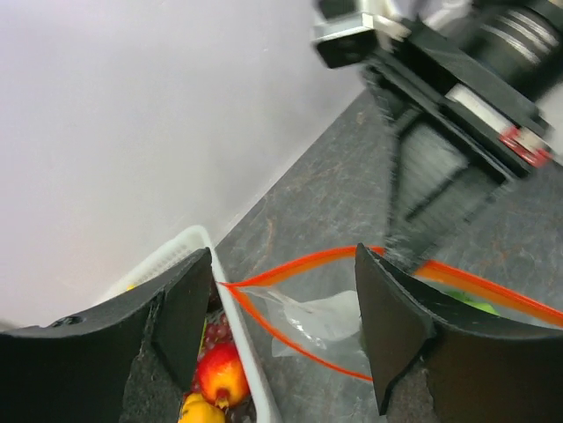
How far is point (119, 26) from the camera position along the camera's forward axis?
0.465m

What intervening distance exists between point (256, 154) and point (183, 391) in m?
0.574

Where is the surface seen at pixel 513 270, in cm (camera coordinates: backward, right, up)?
(-38.5, 25.6, -6.5)

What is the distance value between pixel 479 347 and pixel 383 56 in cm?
17.1

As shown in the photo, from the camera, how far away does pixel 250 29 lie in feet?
1.842

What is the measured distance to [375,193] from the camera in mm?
547

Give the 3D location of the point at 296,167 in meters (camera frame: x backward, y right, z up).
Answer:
(-0.682, 0.019, 0.088)

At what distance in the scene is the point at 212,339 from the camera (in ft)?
1.611

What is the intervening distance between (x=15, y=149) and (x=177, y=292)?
0.492 m

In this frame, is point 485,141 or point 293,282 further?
point 293,282

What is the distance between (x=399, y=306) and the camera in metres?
0.090

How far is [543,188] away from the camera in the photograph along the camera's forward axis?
420 mm

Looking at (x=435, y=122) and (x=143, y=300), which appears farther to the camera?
(x=435, y=122)

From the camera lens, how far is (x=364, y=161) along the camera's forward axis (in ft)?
1.964

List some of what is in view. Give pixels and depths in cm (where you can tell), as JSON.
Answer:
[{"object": "zipper", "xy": [299, 262]}, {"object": "red fruit", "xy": [220, 374], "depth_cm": 40.9}]

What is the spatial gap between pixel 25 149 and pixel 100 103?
0.115 m

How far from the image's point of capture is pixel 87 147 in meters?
0.497
